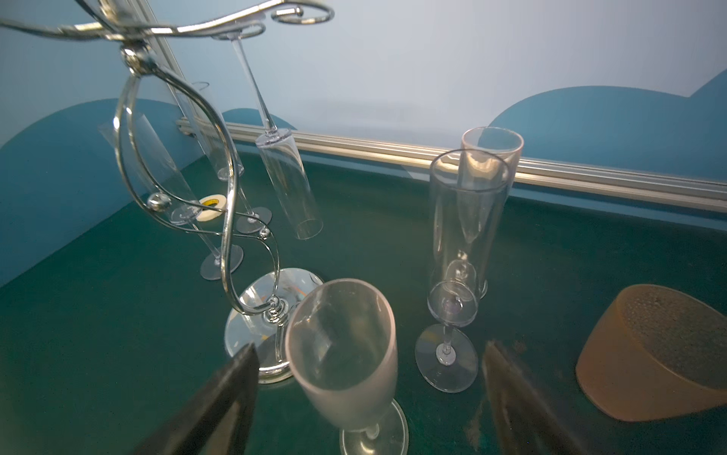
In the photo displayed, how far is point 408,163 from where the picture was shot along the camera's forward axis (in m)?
0.503

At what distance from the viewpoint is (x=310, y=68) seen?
1.736 feet

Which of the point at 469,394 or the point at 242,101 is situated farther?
the point at 242,101

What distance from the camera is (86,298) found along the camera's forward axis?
42.0 cm

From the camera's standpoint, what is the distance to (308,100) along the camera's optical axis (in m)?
0.579

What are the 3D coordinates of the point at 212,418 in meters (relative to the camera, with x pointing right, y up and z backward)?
(-0.041, -0.053, -0.068)

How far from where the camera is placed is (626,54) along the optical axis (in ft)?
1.107

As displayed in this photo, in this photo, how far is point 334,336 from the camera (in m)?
0.148

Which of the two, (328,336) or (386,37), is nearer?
(328,336)

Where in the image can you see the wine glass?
(341, 345)

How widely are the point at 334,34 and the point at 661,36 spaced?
0.464 m

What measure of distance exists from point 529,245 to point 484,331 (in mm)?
167

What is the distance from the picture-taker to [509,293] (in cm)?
35.4

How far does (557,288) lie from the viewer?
0.350 meters

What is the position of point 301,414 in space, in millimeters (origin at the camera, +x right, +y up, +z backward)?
(-70, -210, -276)

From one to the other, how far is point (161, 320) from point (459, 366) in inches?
16.47

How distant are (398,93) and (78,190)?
73.4cm

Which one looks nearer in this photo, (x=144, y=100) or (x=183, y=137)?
(x=144, y=100)
